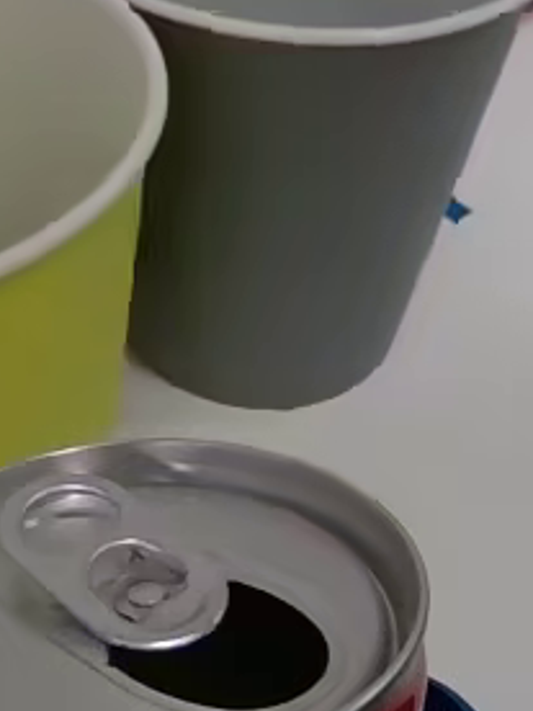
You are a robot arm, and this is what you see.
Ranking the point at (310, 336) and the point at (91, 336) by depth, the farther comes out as the point at (310, 336).
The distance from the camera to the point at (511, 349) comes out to 569 mm.
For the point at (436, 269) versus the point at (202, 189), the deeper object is the point at (436, 269).
